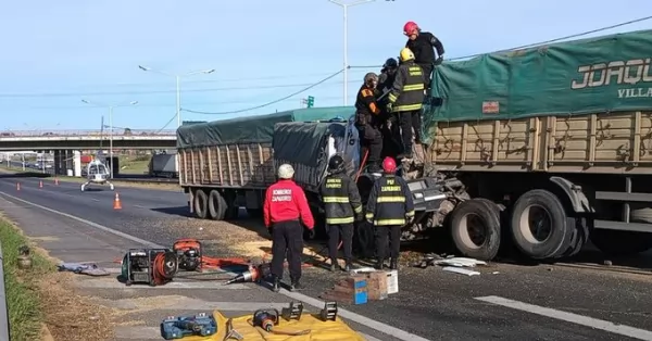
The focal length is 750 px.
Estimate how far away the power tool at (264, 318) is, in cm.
596.5
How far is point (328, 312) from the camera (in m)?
6.11
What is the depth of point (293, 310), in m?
6.16
